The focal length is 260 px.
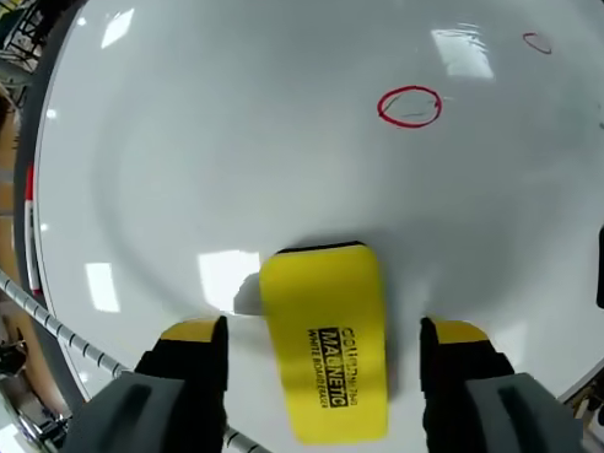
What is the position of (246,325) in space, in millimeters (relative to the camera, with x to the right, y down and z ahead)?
(-31, 54, 132)

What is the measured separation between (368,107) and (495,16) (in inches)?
5.79

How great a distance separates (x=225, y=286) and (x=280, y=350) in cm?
4.8

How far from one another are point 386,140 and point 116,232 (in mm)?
178

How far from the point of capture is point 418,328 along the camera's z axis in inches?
4.76

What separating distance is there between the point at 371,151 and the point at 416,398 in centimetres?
14.8

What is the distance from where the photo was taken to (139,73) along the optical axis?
0.140m

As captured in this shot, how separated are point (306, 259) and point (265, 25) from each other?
0.144 meters

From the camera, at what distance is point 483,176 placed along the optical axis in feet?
0.373

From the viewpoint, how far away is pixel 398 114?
0.390ft

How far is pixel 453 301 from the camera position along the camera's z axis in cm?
11.8

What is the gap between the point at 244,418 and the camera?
0.446ft

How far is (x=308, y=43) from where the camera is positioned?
12.4 centimetres

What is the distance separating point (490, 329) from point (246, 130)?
18.2 centimetres

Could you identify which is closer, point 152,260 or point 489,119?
point 489,119

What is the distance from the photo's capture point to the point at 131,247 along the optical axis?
141mm

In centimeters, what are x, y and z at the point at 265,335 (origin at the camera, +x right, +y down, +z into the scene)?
(-2.0, 5.9, 13.1)

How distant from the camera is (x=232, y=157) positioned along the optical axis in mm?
131

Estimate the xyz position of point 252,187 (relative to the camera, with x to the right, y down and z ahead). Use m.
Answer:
(-0.026, -0.020, 0.130)

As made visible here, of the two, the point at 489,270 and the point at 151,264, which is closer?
the point at 489,270

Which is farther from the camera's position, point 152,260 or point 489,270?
point 152,260
